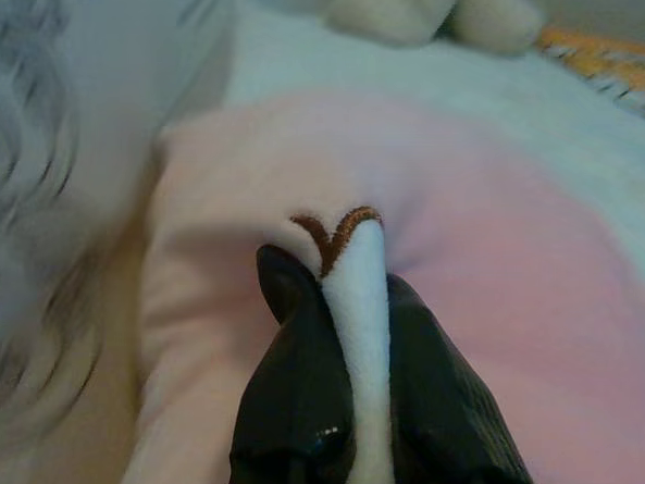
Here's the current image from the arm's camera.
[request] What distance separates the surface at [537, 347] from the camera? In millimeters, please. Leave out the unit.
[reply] 122
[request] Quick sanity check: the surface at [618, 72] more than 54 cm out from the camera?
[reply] yes
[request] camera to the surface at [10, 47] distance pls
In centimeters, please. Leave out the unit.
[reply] 18
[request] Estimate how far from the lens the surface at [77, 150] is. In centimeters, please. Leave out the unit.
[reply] 22
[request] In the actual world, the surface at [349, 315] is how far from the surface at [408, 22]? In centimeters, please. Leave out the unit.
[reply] 102
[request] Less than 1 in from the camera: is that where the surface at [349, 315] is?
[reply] no
